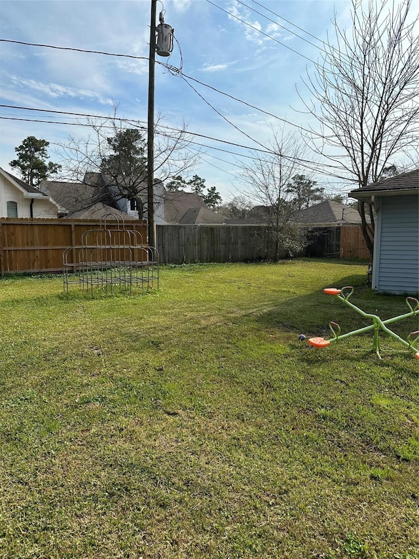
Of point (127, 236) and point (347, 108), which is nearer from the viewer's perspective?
point (347, 108)

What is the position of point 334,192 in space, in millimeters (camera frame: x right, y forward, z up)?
(3636, 9641, 2525)

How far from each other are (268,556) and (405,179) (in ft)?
23.2

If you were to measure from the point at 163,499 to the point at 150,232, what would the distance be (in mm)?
9333

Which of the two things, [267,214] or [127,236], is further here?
[267,214]

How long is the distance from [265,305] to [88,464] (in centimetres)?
429

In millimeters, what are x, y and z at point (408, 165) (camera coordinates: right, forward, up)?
(5191, 8656, 2967)

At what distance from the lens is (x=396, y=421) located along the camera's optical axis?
2.26 metres

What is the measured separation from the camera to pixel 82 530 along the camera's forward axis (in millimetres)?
1411

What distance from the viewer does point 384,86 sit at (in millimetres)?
7719

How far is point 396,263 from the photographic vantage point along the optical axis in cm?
679

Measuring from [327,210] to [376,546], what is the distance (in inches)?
921

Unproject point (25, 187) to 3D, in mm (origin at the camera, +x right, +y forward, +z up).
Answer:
(-8490, 15312, 4222)

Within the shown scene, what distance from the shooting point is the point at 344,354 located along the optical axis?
347 centimetres

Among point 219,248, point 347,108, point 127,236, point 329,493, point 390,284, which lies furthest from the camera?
point 219,248

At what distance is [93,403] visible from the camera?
248 cm

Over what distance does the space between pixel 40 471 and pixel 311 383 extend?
2.06 metres

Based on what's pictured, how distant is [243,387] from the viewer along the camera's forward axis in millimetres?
2730

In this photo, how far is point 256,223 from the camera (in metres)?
19.6

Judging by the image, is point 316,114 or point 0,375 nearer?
point 0,375

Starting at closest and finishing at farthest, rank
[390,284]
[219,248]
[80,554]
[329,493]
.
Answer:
[80,554]
[329,493]
[390,284]
[219,248]

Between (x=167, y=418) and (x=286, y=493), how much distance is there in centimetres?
94

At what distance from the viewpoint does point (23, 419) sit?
2244mm
